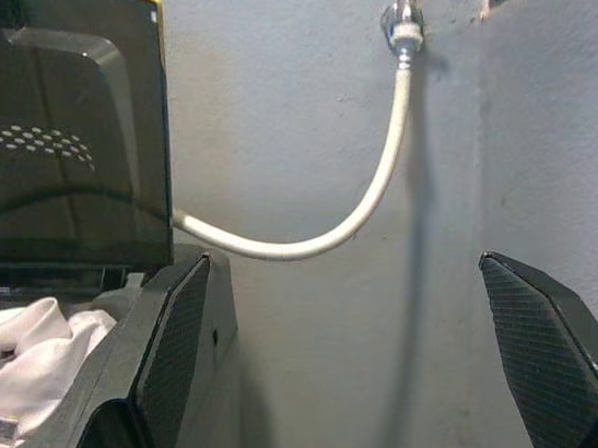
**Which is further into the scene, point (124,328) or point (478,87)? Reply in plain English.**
Between point (124,328) and point (478,87), the greater distance from the camera belongs to point (478,87).

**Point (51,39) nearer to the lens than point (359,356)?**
Yes

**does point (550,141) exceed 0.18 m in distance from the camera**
Yes

